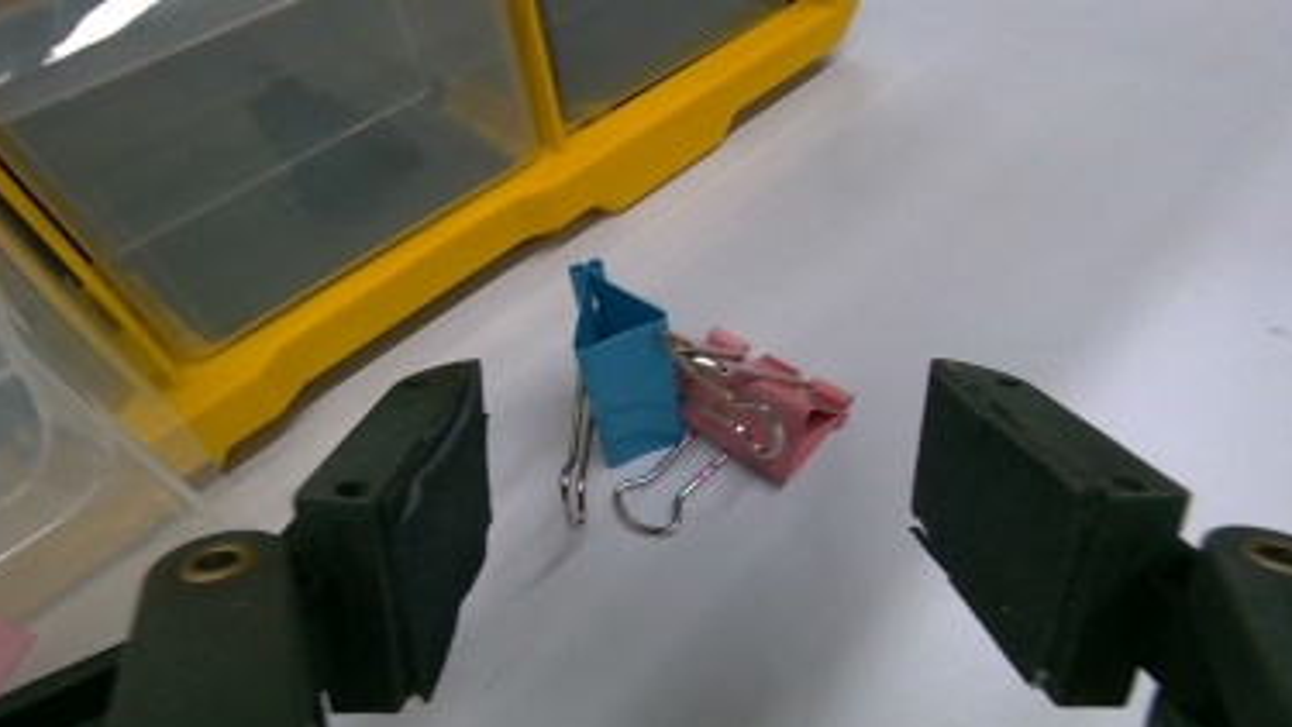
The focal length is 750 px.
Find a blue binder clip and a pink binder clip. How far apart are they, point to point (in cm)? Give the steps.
Blue binder clip: at (621, 370), depth ≈ 15.8 cm
Pink binder clip: at (773, 415), depth ≈ 16.6 cm
Difference across the image ≈ 3.5 cm
Depth difference = 16.6 - 15.8 = 0.8 cm
Distance = √(difference across the image² + depth difference²) = √(3.5² + 0.8²) = 3.6 cm
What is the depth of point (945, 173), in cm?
23.9
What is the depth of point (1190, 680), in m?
0.067
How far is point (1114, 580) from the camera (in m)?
0.073
